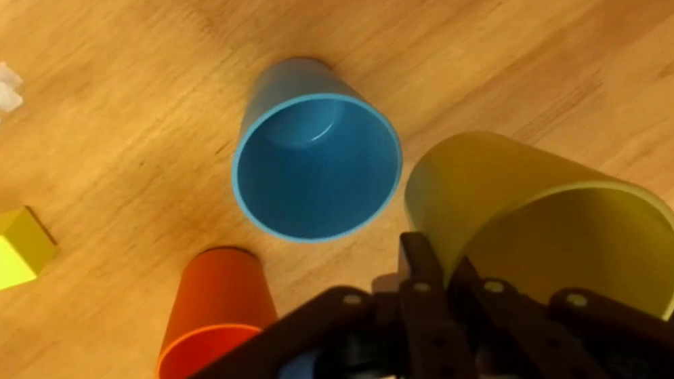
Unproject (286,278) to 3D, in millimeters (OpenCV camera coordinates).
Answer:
(-37, 66, 365)

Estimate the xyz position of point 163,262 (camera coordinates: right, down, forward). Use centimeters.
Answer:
(-11.8, 4.9, 33.6)

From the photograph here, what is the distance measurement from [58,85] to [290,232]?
0.484ft

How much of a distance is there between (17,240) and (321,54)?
202 millimetres

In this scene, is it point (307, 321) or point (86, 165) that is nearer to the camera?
point (307, 321)

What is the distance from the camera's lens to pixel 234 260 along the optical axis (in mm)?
327

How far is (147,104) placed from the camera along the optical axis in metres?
0.28

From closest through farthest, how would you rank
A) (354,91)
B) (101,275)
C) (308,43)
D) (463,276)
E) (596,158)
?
(463,276) < (354,91) < (308,43) < (101,275) < (596,158)

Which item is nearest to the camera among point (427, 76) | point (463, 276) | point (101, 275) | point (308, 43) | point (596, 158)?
point (463, 276)

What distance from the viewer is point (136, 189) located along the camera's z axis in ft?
1.00

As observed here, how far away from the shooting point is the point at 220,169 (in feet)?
1.01

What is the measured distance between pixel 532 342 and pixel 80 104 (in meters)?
0.26

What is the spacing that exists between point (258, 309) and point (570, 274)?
6.84 inches

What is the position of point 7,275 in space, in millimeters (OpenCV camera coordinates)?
(-190, 50, 285)

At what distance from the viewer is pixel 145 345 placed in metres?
0.38

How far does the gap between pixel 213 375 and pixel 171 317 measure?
8.73 inches

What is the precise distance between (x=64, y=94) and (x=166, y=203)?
0.08 m

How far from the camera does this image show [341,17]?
27.3 cm

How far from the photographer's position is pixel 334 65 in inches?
11.26

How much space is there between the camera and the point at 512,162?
0.520ft

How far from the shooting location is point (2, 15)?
24.2 centimetres

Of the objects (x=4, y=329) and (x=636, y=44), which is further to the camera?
(x=4, y=329)

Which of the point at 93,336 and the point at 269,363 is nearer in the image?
the point at 269,363
